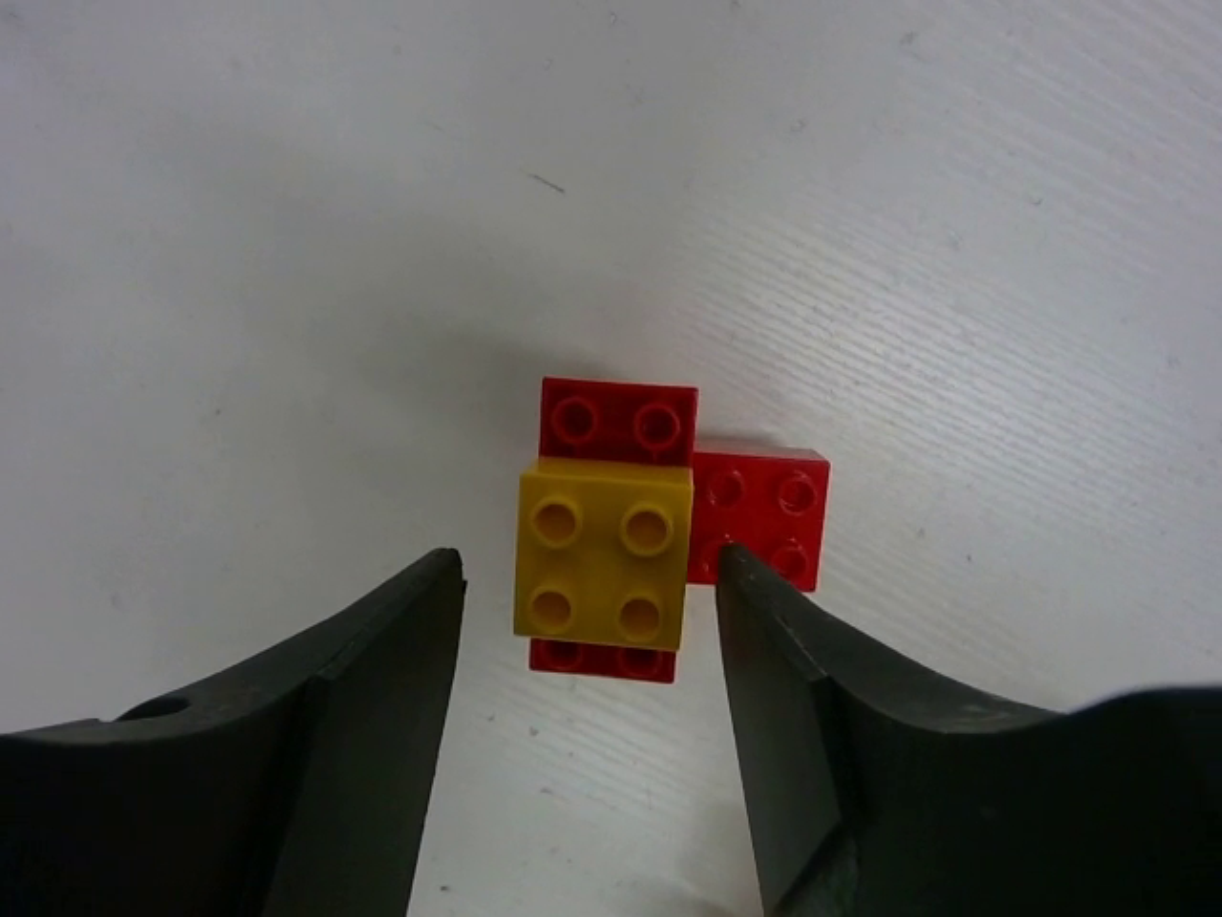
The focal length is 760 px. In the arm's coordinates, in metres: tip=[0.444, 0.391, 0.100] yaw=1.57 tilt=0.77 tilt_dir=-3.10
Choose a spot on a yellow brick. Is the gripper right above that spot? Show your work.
Yellow brick: pixel (604, 526)
Where the gripper would land: (588, 561)
Error right in the image: about 0.004 m
Error up in the image: about 0.010 m
Image right, in the arm's axes = (cos(yaw), sin(yaw)) = (cos(1.57), sin(1.57)) = (0.001, 1.000)
Image up, in the arm's axes = (-sin(yaw), cos(yaw)) = (-1.000, 0.001)
Move = error right * image right + error up * image up = 0.004 * (0.001, 1.000) + 0.010 * (-1.000, 0.001) = (-0.010, 0.004) m
New position = tip + move = (0.444, 0.391) + (-0.010, 0.004) = (0.434, 0.395) m
Distance to move = sqrt((-0.010)^2 + 0.004^2) = 0.011 m
Lined up (within 0.02 m)? 0.011 < 0.02, so yes
